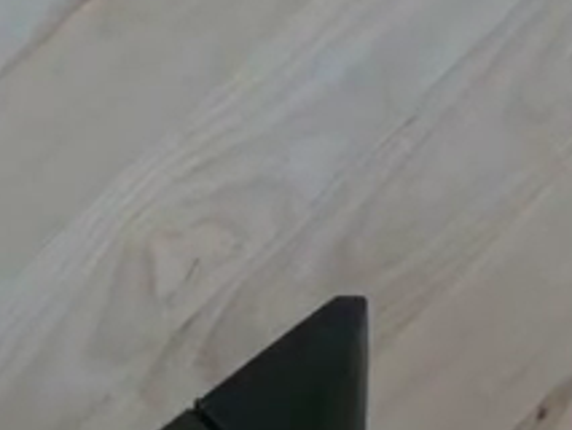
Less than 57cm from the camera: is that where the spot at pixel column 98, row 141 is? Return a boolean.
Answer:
True
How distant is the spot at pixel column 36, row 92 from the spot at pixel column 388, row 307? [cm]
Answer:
I'd say 12.6cm.
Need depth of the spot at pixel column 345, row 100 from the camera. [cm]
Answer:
The depth is 27.0cm.
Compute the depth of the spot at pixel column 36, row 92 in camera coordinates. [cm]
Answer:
The camera is 28.0cm from the spot at pixel column 36, row 92.
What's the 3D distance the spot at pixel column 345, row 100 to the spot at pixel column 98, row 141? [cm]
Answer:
approx 7.6cm
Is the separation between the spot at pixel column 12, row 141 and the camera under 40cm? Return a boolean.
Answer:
True
